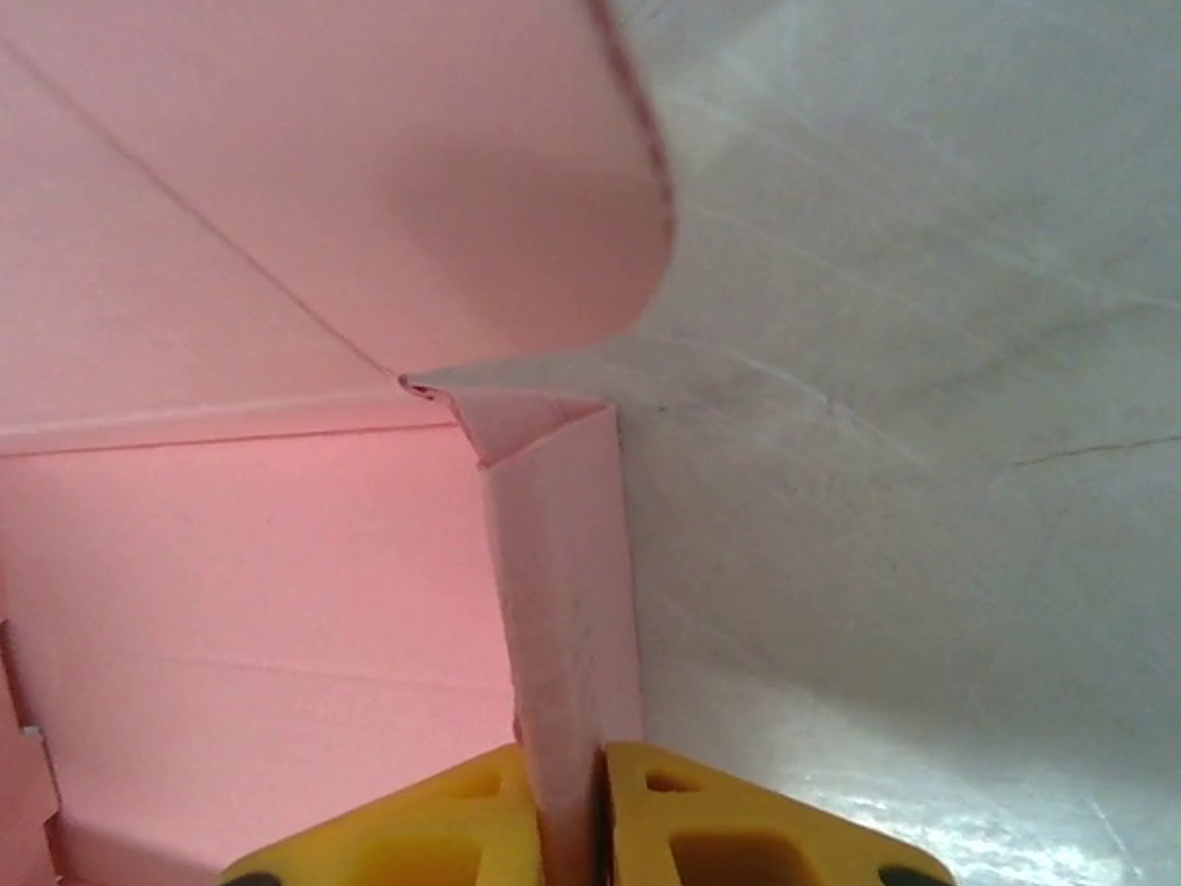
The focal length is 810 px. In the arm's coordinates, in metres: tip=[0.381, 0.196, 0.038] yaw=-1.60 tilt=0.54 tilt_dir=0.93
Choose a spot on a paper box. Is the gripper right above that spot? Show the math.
Paper box: at (248, 580)
Going straight down, the gripper lands at: (651, 705)
Offset right in the image ≈ -0.074 m
Offset up in the image ≈ 0.011 m
Image right, in the arm's axes = (cos(yaw), sin(yaw)) = (cos(-1.60), sin(-1.60)) = (-0.029, -1.000)
Image up, in the arm's axes = (-sin(yaw), cos(yaw)) = (1.000, -0.029)
Move = offset right · image right + offset up · image up = -0.074 · (-0.029, -1.000) + 0.011 · (1.000, -0.029) = (0.013, 0.074) m
Target = tip + move = (0.381, 0.196) + (0.013, 0.074) = (0.394, 0.270) m
Distance to move = √(0.013² + 0.074²) = 0.075 m
Lined up (within 0.02 m)? 0.075 ≥ 0.02, so no
